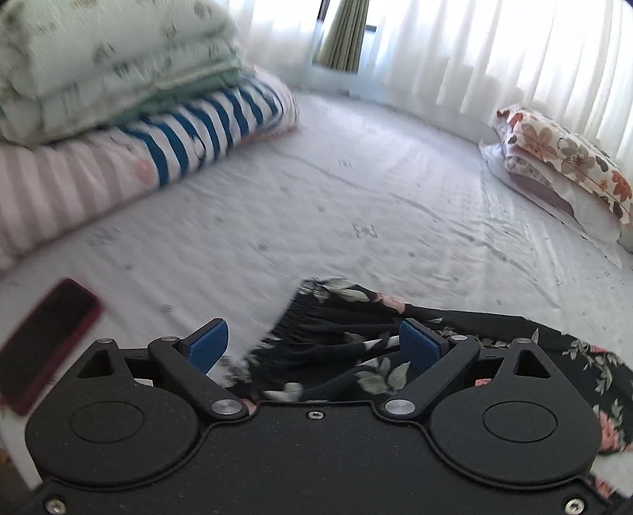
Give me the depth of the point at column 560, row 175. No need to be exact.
The point at column 560, row 175 sits about 78 cm away.
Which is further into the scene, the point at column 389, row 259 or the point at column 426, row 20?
The point at column 426, row 20 is more distant.
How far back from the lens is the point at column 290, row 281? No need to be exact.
It's 34 cm away.
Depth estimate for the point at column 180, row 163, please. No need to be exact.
Maybe 45 cm.
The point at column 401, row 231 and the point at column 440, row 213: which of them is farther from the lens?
The point at column 440, row 213.
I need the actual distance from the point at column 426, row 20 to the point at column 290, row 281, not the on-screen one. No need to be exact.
Estimated: 150 cm.
